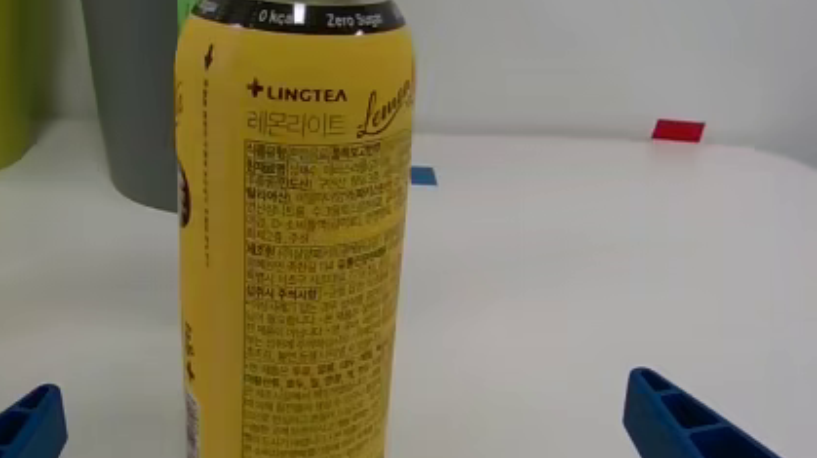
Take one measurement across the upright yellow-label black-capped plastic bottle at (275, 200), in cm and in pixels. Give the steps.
Actual size ≈ 5.9 cm
Endpoints: (180, 200), (406, 200)
Apparent size = 406 − 180 = 226 px
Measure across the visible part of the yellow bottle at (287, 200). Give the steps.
Actual size ≈ 5.9 cm
Endpoints: (180, 200), (406, 200)
Apparent size = 406 − 180 = 226 px
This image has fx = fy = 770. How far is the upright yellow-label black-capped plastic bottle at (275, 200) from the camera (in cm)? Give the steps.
Distance = focal length × actual size ÷ apparent size = 770 × 5.9 ÷ 226 = 20.1 cm
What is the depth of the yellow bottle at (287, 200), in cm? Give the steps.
Distance = focal length × actual size ÷ apparent size = 770 × 5.9 ÷ 226 = 20.1 cm
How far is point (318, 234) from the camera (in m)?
0.187
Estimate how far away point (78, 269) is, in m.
0.399
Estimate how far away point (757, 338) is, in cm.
37.9
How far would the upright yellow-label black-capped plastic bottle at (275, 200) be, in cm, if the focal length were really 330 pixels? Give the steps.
Distance = focal length × actual size ÷ apparent size = 330 × 5.9 ÷ 226 = 8.6 cm
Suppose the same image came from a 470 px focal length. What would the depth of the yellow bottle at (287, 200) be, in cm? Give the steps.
Distance = focal length × actual size ÷ apparent size = 470 × 5.9 ÷ 226 = 12.3 cm
